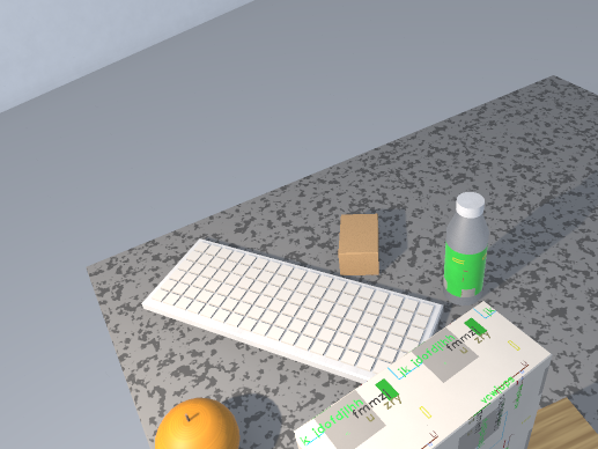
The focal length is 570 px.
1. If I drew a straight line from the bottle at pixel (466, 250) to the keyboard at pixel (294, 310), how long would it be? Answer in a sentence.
The distance is about 21.8 centimeters.
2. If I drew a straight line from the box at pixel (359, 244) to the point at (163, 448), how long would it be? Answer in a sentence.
The distance is about 33.5 centimeters.
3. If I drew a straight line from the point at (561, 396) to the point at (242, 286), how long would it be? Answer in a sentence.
The distance is about 39.2 centimeters.
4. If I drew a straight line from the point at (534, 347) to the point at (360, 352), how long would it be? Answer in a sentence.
The distance is about 28.4 centimeters.
